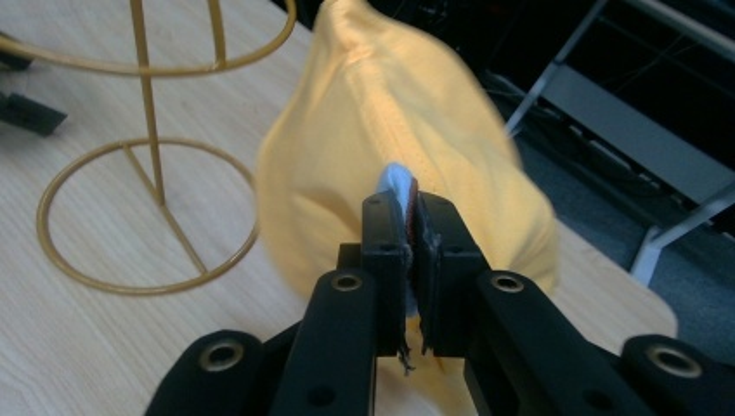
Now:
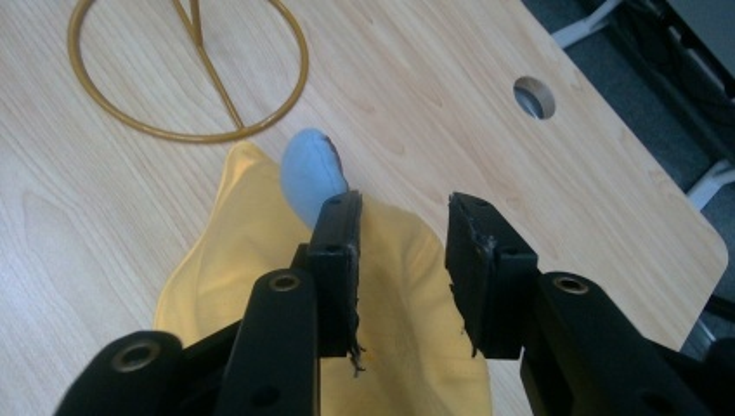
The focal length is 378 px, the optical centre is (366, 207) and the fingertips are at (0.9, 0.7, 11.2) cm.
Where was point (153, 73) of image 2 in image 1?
[118, 235]
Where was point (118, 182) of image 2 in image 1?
[80, 347]
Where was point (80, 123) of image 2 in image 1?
[43, 294]
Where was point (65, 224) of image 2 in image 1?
[17, 404]
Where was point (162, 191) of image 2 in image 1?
[126, 348]
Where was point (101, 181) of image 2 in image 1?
[61, 348]
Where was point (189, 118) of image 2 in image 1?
[154, 271]
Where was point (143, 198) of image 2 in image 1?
[105, 359]
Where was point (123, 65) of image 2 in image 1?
[90, 232]
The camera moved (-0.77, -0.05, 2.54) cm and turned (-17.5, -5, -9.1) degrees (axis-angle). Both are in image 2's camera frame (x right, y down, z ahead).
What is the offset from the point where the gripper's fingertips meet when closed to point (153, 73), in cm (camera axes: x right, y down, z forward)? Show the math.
In image 1: (118, 235)
Lens distortion: small, but the parallax is too slight for a reliable depth
Estimated depth: about 26.2 cm
Right of the camera: about -14.9 cm
Down from the camera: about -9.4 cm
From the fingertips = (right, down, depth) - fingertips = (-14.9, -9.4, 26.2) - (0.9, 0.7, 11.2) = (-15.8, -10.1, 15.0) cm
Between the fingers? no
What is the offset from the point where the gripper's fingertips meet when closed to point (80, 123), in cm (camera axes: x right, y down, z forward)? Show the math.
In image 1: (43, 294)
Lens distortion: small
With the camera's turn undone = (43, 294) rotated by (17.5, 5, 9.1) degrees = (97, 130)
Disparity in x = 97 - 80 = 17 px
Pixels from centre = 97 - 366 = -269 px
Depth = (focal length * move right - pixels from centre * move ahead) / disparity = (378 * (-0.77) - (-269) * 2.54) / 17 = (-291.06 - (-683.26)) / 17 = 392.2 / 17 = 23.1 cm
Right of the camera: about -17.7 cm
Down from the camera: about -5.2 cm
From the fingertips = (right, down, depth) - fingertips = (-17.7, -5.2, 23.1) - (0.9, 0.7, 11.2) = (-18.6, -5.9, 11.9) cm
Between the fingers? no
